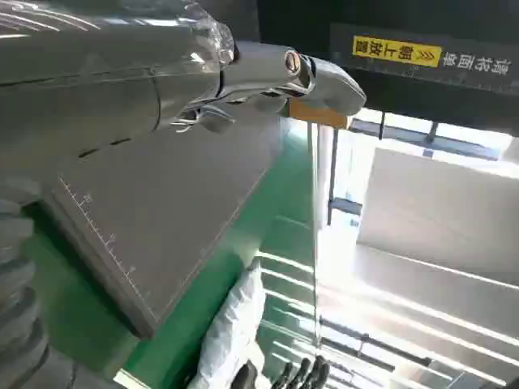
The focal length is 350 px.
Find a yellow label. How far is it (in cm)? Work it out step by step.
Location: (373, 48)
Endpoints: (353, 45), (439, 57)
Apparent span = sqrt((439 - 353)**2 + (57 - 45)**2) = 87 px
Real span ~ 8.9 cm
Distance = focal length * real span / apparent span = 350 * 8.9 / 87 = 35.8 cm
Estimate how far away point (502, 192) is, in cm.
242.0
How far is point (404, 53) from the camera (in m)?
0.361
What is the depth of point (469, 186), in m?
2.517
